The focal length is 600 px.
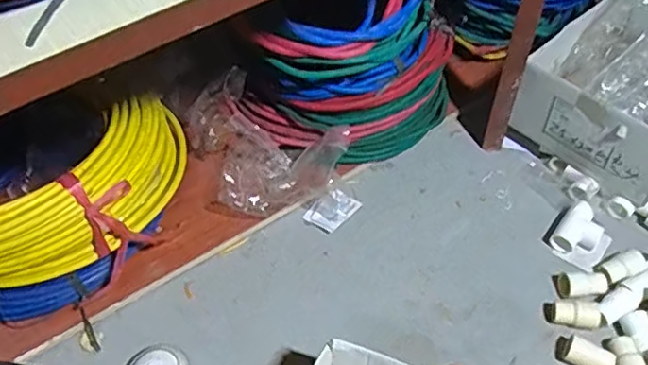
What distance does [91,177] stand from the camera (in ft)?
2.112

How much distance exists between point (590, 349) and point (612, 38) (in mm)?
409

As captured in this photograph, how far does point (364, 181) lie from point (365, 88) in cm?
14.5

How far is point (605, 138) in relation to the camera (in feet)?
2.410

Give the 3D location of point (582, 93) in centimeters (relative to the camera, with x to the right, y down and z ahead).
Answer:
(31.4, -10.9, 73.1)

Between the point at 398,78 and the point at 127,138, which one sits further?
the point at 398,78

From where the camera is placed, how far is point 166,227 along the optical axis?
2.653 ft

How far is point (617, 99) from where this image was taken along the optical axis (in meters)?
0.772

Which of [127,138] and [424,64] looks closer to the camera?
[127,138]

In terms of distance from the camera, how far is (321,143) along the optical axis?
2.599 ft

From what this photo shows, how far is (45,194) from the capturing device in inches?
24.06

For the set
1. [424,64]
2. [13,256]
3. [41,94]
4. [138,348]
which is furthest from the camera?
[424,64]

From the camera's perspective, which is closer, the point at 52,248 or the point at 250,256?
the point at 52,248

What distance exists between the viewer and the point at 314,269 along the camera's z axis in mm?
780

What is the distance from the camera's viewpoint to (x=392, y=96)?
2.627ft

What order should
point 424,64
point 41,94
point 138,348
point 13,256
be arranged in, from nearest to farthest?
point 41,94 → point 13,256 → point 138,348 → point 424,64

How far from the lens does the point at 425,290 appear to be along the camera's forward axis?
752 millimetres

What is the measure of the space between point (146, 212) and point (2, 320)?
21.1 cm

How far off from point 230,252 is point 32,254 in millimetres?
243

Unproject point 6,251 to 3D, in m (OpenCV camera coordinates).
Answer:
(-0.329, 0.071, 0.623)

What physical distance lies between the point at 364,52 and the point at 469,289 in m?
0.321

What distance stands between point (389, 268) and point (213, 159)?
0.295m

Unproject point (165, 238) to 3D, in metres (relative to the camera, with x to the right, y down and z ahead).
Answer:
(-0.206, 0.073, 0.783)
